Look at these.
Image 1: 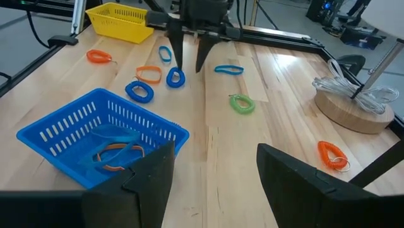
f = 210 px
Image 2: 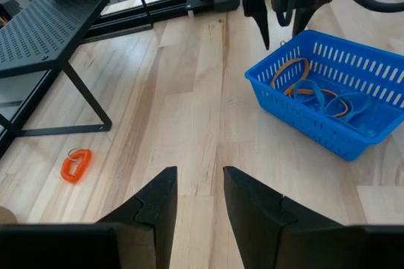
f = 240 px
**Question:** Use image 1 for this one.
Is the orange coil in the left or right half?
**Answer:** right

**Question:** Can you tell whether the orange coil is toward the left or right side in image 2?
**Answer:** left

